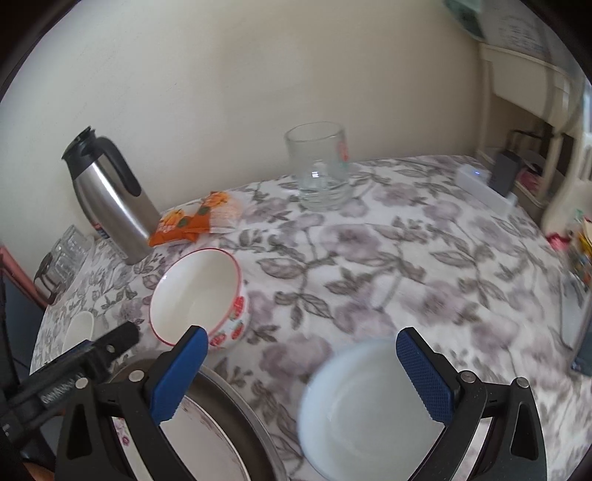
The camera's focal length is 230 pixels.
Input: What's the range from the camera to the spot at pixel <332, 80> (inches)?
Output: 12.4 inches
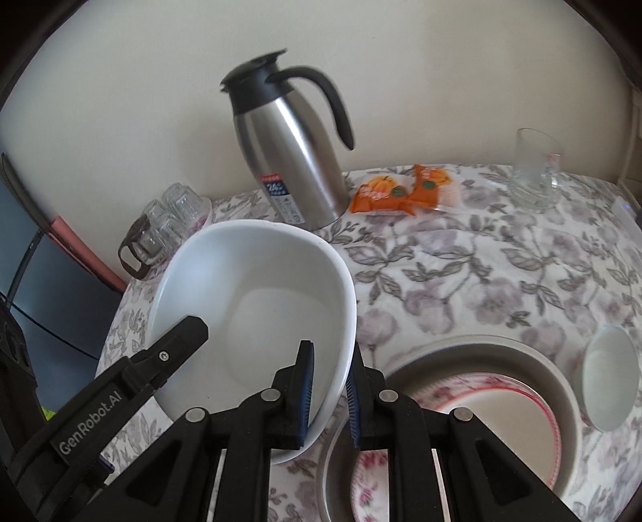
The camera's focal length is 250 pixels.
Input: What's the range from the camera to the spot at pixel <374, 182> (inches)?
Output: 13.6 inches
